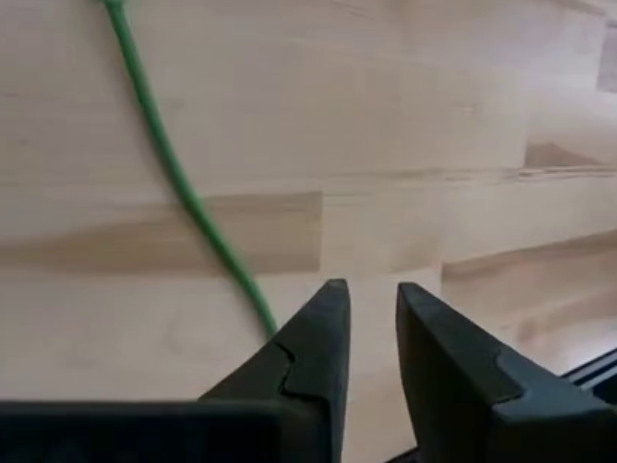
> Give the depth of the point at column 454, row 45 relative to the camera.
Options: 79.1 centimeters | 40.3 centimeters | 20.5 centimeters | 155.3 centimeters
20.5 centimeters
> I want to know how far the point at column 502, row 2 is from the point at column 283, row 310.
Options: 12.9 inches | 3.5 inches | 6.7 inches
6.7 inches
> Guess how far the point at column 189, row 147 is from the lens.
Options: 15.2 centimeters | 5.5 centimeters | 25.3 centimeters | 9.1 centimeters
15.2 centimeters
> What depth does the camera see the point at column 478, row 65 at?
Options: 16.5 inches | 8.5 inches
8.5 inches
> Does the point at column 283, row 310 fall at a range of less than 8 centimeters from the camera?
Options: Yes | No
No
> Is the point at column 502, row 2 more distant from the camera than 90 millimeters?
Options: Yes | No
Yes
